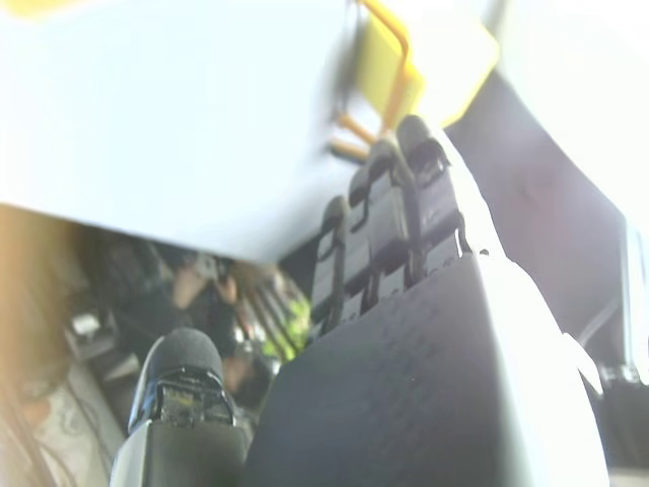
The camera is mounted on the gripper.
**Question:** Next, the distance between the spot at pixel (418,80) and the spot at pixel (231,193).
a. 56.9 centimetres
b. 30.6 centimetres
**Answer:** b.

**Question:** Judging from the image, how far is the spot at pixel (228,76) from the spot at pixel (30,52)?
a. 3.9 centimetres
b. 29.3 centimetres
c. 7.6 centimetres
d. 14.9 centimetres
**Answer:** d.

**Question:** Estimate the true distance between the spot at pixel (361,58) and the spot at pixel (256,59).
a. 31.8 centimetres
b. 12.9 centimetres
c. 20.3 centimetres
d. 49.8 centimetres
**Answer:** b.

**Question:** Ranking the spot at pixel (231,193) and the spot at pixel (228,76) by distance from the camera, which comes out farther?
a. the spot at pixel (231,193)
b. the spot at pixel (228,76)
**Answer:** a.

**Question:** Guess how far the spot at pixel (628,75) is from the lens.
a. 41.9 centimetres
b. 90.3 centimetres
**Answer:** a.

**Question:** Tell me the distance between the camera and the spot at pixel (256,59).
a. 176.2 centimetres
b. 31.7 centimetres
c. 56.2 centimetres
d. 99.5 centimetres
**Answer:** b.

